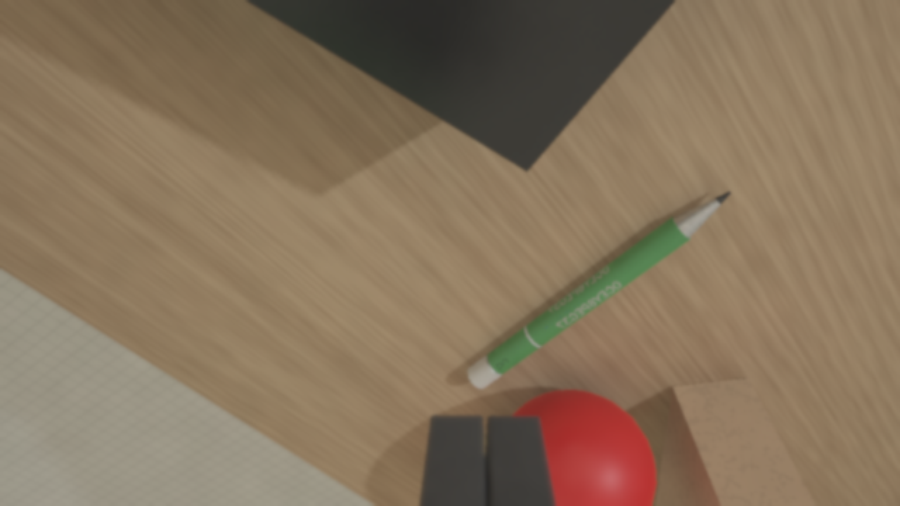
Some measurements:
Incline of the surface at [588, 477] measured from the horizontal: 51 deg
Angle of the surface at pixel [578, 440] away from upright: 13 deg
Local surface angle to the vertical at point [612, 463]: 27 deg
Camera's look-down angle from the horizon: 52 deg
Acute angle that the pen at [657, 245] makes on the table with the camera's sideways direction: 46 deg
